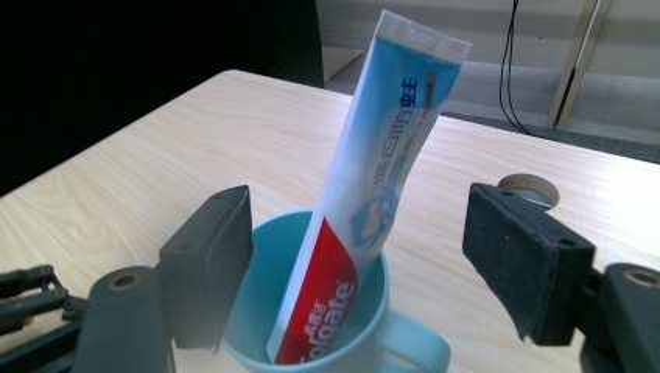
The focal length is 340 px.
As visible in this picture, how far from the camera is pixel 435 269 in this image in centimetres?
26.4

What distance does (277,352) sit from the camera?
0.169 metres

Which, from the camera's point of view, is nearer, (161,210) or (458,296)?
(458,296)

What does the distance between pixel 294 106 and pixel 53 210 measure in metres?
0.336

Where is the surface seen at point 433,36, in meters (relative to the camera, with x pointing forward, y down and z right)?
(0.113, -0.051, 0.035)

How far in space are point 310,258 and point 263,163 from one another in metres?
0.271

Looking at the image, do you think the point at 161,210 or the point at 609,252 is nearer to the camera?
the point at 609,252

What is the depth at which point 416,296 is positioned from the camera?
250mm

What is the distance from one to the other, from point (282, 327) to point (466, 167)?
0.836 feet

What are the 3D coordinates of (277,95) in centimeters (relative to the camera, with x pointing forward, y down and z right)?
(53.3, -14.5, -8.0)

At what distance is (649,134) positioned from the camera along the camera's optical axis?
121.5 centimetres

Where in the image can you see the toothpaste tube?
(372, 193)

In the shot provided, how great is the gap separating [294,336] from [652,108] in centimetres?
176.1

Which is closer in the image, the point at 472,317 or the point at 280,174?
the point at 472,317

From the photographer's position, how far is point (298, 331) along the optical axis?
0.164 metres

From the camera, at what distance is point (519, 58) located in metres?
1.267

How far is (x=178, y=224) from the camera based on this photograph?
353mm

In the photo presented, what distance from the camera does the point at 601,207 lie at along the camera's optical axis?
27.9cm
